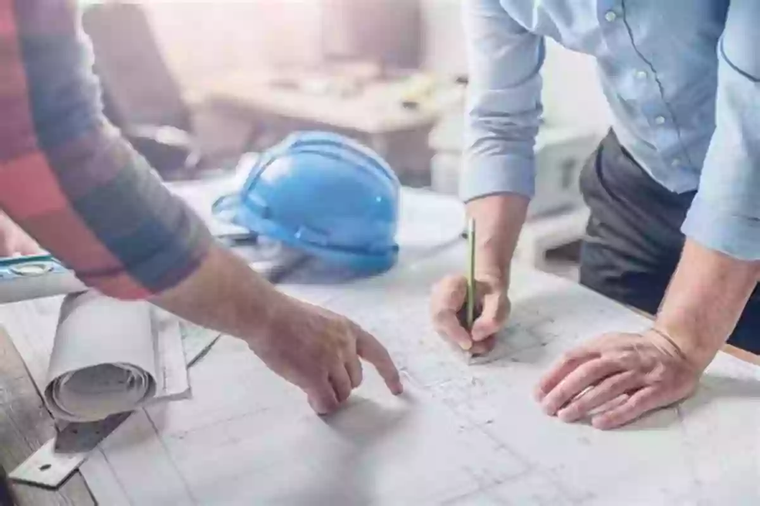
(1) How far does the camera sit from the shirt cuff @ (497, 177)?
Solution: Around 1.92 metres.
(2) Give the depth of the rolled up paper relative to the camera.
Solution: Around 1.55 metres.
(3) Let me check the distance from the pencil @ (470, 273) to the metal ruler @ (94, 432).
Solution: Around 0.50 metres.
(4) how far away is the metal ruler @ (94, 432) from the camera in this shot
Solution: Around 1.53 metres.
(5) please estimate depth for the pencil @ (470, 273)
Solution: Around 1.75 metres.
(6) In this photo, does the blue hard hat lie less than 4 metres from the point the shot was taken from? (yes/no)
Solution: Yes.
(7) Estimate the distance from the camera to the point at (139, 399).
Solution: Around 1.56 metres.
